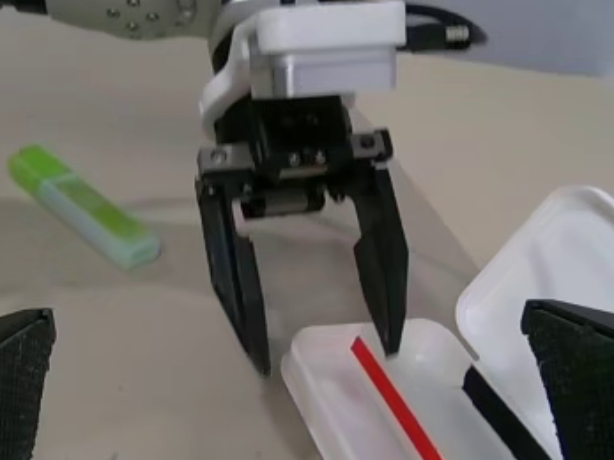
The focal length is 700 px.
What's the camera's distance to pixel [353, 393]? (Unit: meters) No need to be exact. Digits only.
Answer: 0.31
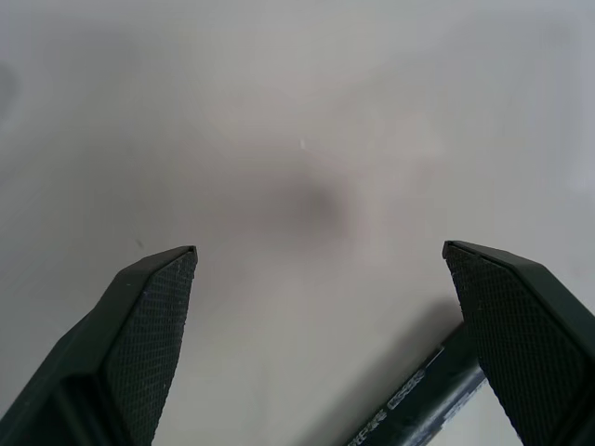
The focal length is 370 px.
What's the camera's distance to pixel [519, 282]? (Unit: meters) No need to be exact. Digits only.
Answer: 0.07
